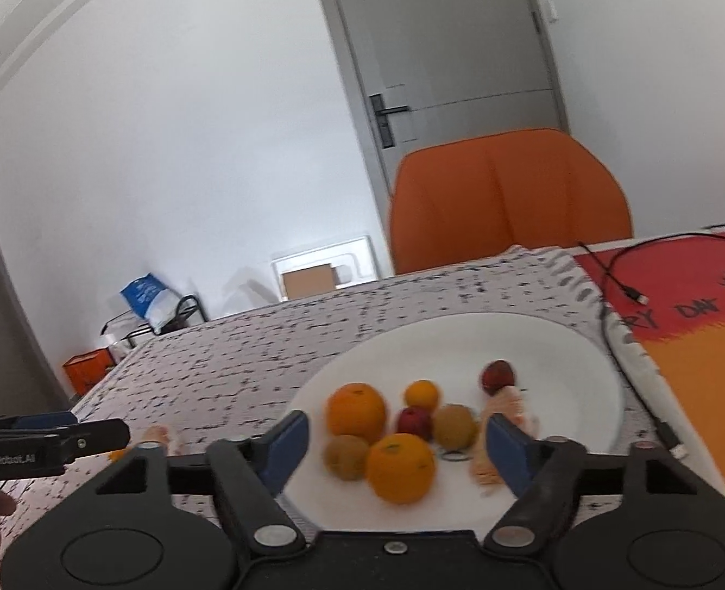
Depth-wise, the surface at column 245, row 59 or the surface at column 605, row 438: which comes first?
the surface at column 605, row 438

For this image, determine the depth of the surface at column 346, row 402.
0.24 m

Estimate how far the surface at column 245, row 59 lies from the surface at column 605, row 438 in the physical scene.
1.88 m

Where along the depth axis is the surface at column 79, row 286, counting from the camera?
2.06 m

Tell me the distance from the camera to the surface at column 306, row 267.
1.82 m

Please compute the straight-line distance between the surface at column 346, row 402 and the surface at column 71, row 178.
2.40 m

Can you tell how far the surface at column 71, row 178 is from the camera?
1.81 m

